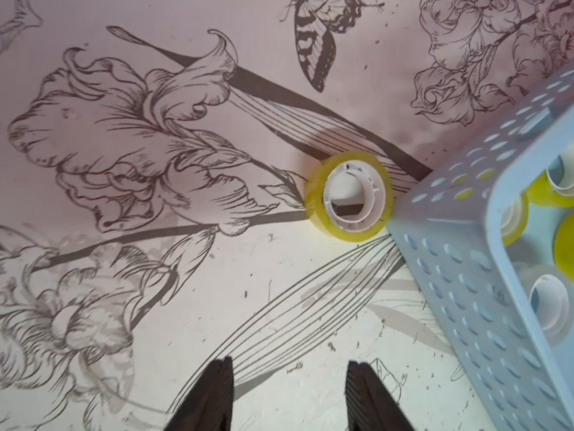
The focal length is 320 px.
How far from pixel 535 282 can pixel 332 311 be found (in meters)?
0.13

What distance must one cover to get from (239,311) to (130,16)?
148mm

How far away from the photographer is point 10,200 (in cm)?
14.5

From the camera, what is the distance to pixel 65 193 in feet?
0.49

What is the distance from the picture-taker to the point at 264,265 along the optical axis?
6.89 inches

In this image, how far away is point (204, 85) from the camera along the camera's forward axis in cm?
16.3

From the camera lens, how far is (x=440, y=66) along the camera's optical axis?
0.648ft

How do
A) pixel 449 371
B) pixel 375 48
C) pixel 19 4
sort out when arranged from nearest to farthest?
pixel 19 4
pixel 375 48
pixel 449 371

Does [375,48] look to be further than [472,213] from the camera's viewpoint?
Yes

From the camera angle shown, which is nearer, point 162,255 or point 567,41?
point 162,255

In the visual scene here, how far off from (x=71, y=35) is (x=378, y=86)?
16.0 centimetres

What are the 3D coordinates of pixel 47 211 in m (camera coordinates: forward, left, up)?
(0.149, 0.109, 0.002)

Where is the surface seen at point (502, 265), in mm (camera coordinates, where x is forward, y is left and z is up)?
(111, -75, -16)

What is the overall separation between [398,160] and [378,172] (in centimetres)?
3.1

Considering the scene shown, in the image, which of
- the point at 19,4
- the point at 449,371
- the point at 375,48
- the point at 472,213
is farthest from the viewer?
the point at 449,371

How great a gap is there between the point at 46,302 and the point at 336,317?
0.469 feet

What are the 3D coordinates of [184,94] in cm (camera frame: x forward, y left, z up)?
(16.1, 5.2, 5.8)

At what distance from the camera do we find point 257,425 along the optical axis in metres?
0.18

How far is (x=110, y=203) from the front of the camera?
155mm

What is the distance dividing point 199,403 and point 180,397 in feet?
0.35

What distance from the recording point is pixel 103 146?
0.15m

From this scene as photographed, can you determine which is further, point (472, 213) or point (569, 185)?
point (569, 185)

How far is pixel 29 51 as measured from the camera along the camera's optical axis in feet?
0.47
